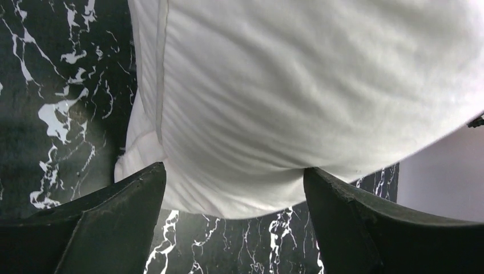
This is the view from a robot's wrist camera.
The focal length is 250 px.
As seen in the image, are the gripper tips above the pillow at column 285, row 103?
No

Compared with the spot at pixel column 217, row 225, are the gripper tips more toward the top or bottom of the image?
Top

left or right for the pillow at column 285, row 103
Right

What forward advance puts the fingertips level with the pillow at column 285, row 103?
About 0.8 centimetres

